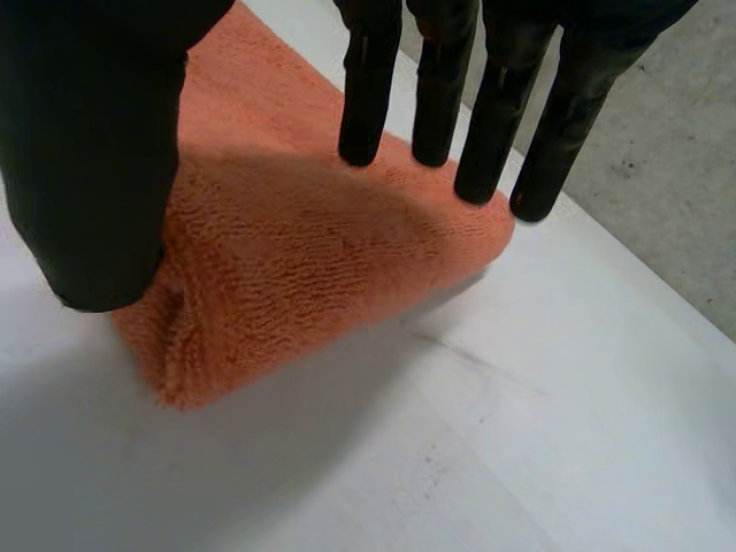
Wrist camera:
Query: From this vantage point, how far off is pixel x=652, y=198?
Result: Approximately 22.5 inches
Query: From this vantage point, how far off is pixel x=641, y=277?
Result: Approximately 19.9 inches
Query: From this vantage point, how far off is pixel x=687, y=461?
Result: Approximately 9.7 inches
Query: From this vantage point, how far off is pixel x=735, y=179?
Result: Approximately 20.6 inches
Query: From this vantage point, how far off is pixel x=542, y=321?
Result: Approximately 10.5 inches
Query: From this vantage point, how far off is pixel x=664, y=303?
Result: Approximately 18.8 inches
